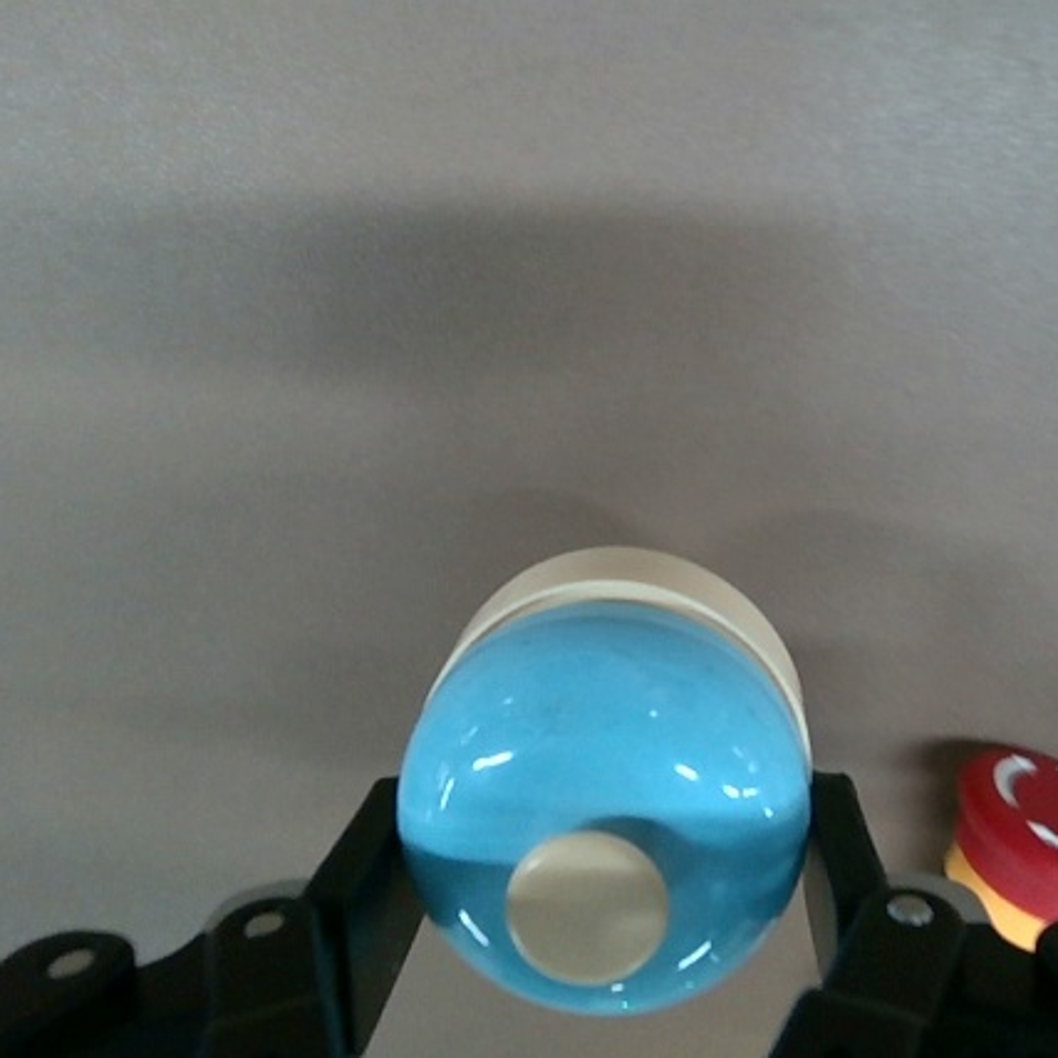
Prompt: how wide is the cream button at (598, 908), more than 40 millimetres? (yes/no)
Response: no

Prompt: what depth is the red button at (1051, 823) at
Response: 178 millimetres

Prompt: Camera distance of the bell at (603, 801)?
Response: 120 millimetres

